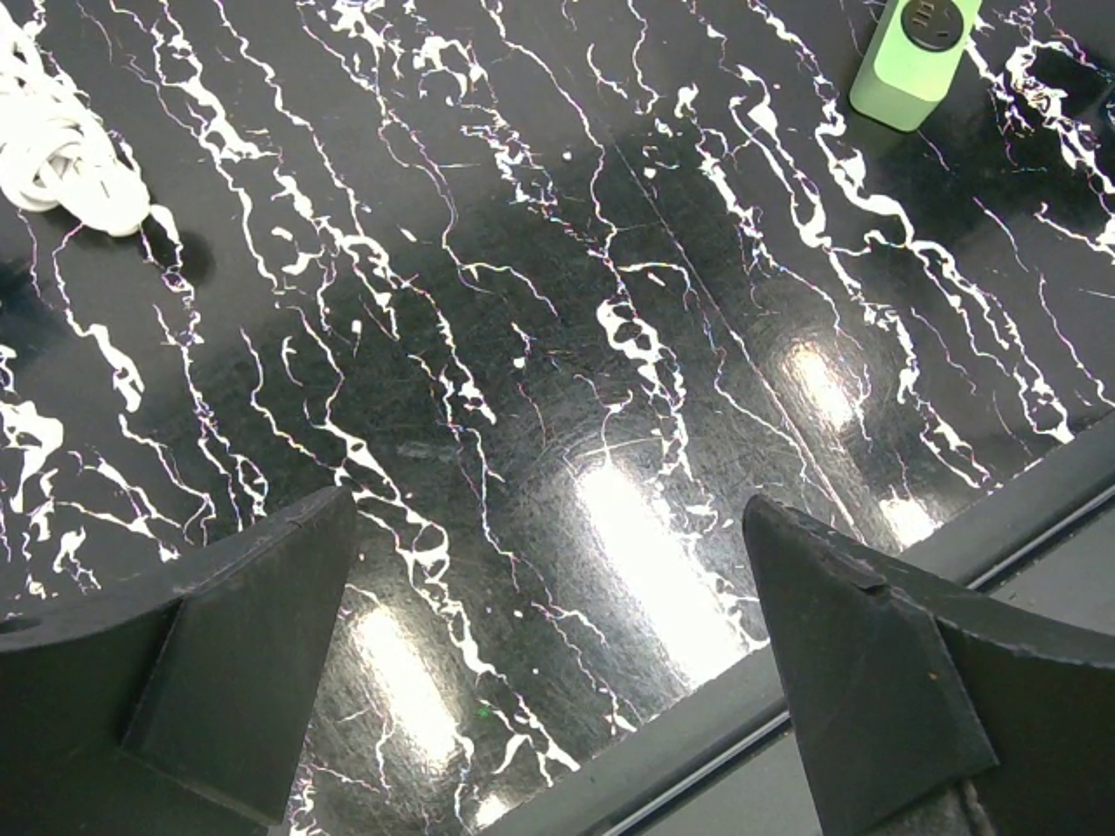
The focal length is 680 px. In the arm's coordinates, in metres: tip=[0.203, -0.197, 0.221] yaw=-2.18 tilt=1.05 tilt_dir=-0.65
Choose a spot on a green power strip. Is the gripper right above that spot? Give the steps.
Green power strip: at (912, 61)
Spot straight below the gripper: (525, 534)
Error right in the picture ≈ 0.212 m
Error up in the picture ≈ 0.268 m
Picture right, in the arm's axes = (cos(yaw), sin(yaw)) = (cos(-2.18), sin(-2.18)) = (-0.572, -0.820)
Picture up, in the arm's axes = (-sin(yaw), cos(yaw)) = (0.820, -0.572)
Move = error right × picture right + error up × picture up = 0.212 × (-0.572, -0.820) + 0.268 × (0.820, -0.572) = (0.098, -0.327) m
Target = tip + move = (0.203, -0.197) + (0.098, -0.327) = (0.301, -0.524) m
Distance to move = √(0.098² + (-0.327)²) = 0.341 m
Lined up (within 0.02 m)? 0.341 ≥ 0.02, so no
